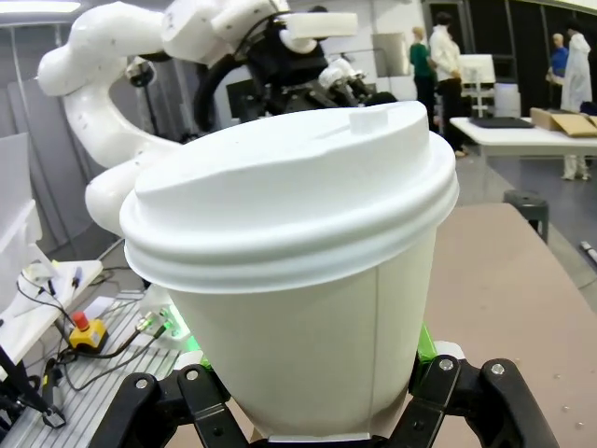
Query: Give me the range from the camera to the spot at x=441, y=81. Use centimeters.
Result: Around 346.8 cm
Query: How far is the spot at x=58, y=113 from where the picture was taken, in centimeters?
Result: Around 289.1 cm
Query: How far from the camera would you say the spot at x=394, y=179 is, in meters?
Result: Around 0.064 m
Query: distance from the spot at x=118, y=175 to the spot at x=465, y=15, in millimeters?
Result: Around 6186 mm
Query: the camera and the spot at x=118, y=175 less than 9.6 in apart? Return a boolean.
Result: False
